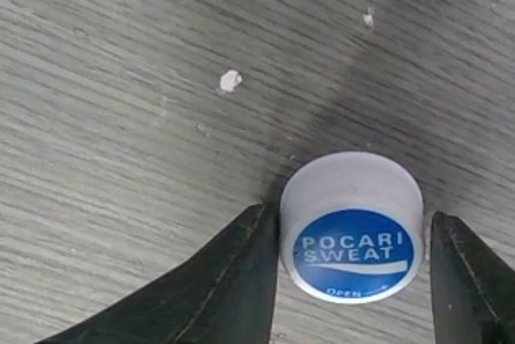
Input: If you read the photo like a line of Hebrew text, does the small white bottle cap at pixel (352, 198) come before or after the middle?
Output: before
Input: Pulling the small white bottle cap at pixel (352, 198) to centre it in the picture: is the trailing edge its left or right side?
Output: right
